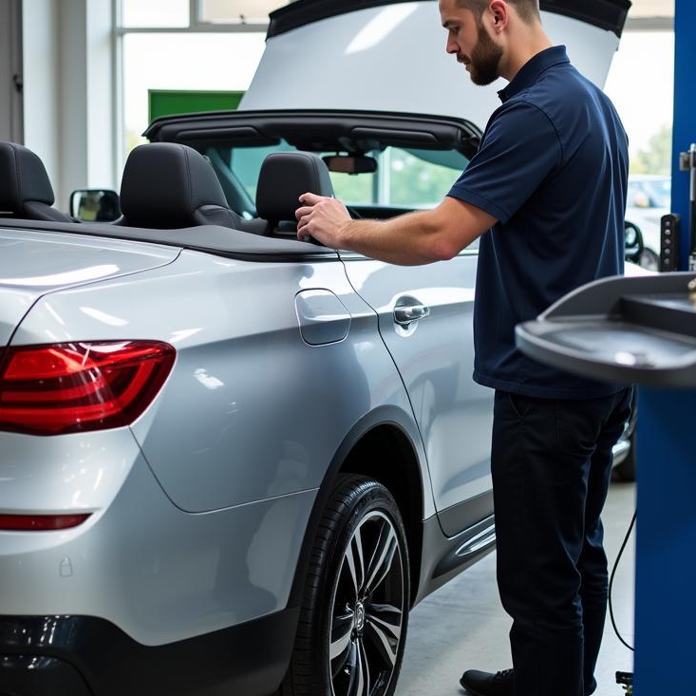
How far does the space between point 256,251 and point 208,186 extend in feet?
1.57

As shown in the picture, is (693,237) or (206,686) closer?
(206,686)

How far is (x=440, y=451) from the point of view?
122 inches

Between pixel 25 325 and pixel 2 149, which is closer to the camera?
pixel 25 325

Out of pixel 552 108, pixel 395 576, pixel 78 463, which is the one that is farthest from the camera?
pixel 395 576

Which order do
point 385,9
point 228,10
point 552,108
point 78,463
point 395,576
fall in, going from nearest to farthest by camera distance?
point 78,463, point 552,108, point 395,576, point 385,9, point 228,10

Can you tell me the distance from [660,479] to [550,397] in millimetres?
709

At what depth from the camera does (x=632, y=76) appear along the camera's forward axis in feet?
40.7

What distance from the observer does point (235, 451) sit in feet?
7.16

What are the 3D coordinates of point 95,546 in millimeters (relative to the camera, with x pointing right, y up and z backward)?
(-391, -308, -1912)

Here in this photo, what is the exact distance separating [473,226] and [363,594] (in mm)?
902

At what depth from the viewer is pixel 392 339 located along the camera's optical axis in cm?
282

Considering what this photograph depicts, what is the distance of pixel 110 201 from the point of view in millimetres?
5657

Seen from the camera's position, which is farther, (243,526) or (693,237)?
(693,237)

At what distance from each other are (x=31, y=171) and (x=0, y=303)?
131 cm

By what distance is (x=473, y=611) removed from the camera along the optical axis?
394 cm

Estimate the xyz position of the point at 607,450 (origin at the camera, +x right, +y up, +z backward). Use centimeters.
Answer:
(58, -23, -273)

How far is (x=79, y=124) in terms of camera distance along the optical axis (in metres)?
13.5

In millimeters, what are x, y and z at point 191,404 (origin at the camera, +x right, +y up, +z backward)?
(-265, -97, -2089)

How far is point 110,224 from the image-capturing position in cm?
289

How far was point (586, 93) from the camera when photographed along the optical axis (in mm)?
2496

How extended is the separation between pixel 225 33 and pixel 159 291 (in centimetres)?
1196

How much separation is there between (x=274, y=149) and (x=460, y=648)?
5.91 ft
